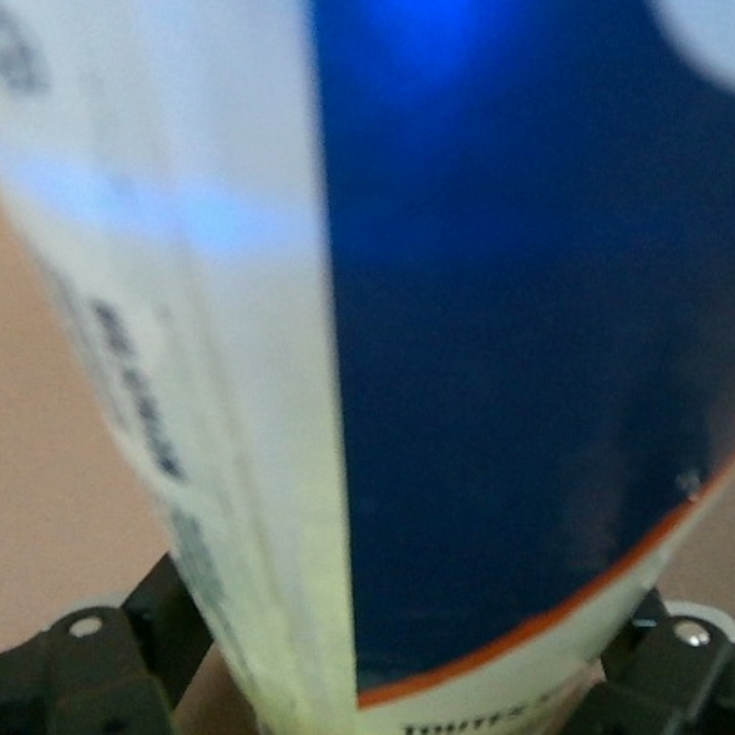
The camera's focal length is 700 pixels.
The can at 446,200 is at a depth of 5.1 cm.
In tool coordinates, the vertical delta from the gripper's pointing axis to the can at 446,200 is 8.0 cm up.
The lateral shift required before the jaws line up with the can at 446,200 is 1.0 cm to the right.
